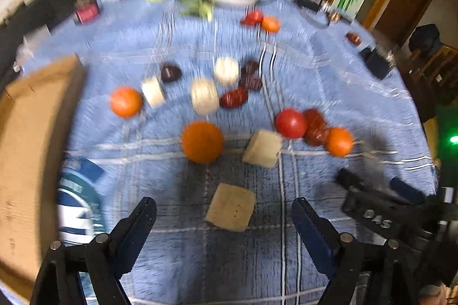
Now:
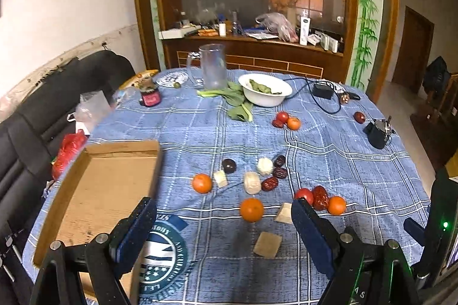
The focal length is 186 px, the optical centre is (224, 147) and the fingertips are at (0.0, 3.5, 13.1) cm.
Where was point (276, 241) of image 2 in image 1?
[246, 200]
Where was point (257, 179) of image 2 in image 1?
[213, 90]
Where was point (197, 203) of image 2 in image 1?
[117, 135]
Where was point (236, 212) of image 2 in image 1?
[178, 147]
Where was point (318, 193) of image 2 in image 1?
[312, 121]
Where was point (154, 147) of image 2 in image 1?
[70, 62]
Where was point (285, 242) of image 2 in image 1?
[261, 199]
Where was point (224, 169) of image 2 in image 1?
[162, 78]
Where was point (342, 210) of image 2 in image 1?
[346, 151]
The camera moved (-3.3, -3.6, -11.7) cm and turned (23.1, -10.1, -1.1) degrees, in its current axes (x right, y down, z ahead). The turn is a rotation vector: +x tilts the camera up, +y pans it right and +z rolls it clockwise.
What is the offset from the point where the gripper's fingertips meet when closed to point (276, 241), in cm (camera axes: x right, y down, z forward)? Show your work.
Same point in image 1: (246, 200)
Lens distortion: too large to triangulate
Depth by eye: about 21.6 cm
Right of the camera: about 6.9 cm
Down from the camera: about 12.4 cm
From the fingertips = (right, down, depth) - fingertips = (6.9, 12.4, 21.6) - (0.0, 3.5, 13.1) = (6.9, 8.9, 8.5) cm
Between the fingers? no
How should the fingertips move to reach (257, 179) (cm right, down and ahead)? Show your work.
Same point in image 1: (213, 90)
Lens distortion: too large to triangulate
Depth by eye: about 29.8 cm
Right of the camera: about 5.5 cm
Down from the camera: about 5.2 cm
From the fingertips = (right, down, depth) - fingertips = (5.5, 5.2, 29.8) - (0.0, 3.5, 13.1) = (5.5, 1.7, 16.7) cm
Between the fingers? no
